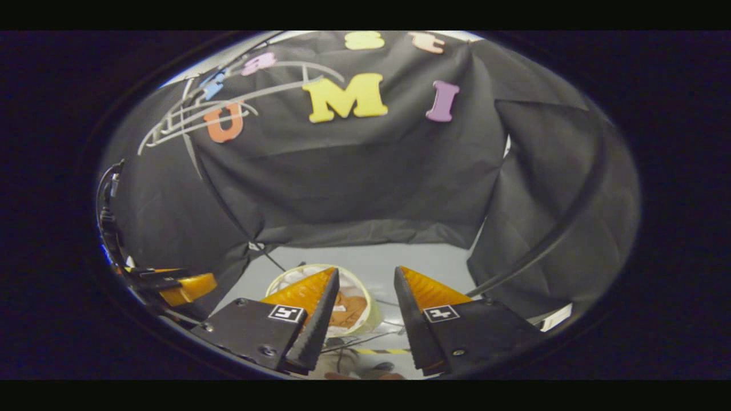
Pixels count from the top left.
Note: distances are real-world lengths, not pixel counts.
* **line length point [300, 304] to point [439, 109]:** 1020 mm
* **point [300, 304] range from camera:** 102 mm
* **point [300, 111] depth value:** 711 mm
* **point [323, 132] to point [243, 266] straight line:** 1015 mm
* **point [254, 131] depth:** 686 mm
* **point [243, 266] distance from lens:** 993 mm
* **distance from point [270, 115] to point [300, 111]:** 147 mm
